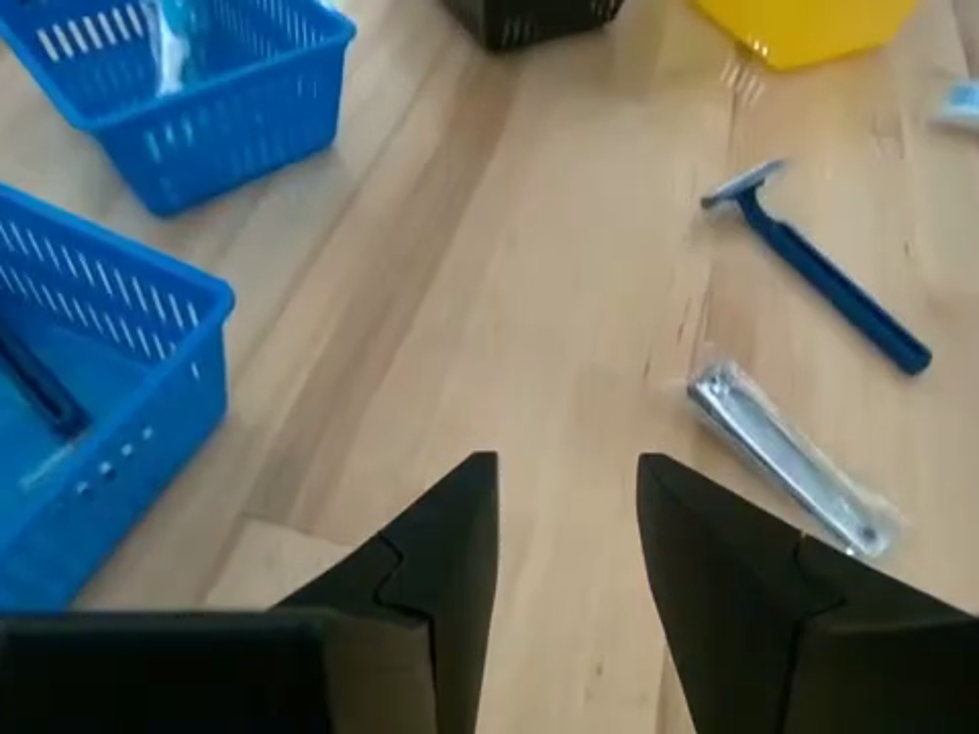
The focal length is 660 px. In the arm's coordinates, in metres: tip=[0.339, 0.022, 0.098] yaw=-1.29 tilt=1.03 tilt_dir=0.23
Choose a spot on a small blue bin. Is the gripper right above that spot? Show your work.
Small blue bin: pixel (127, 298)
Spot straight below the gripper: (518, 664)
Offset right in the picture ≈ -0.128 m
Offset up in the picture ≈ 0.097 m
Picture right, in the arm's axes = (cos(yaw), sin(yaw)) = (cos(-1.29), sin(-1.29)) = (0.277, -0.961)
Picture up, in the arm's axes = (-sin(yaw), cos(yaw)) = (0.961, 0.277)
Move = offset right × picture right + offset up × picture up = -0.128 × (0.277, -0.961) + 0.097 × (0.961, 0.277) = (0.058, 0.150) m
Goal = tip + move = (0.339, 0.022) + (0.058, 0.150) = (0.397, 0.172) m
Distance to move = √(0.058² + 0.150²) = 0.161 m
Lined up (within 0.02 m)? 0.161 ≥ 0.02, so no
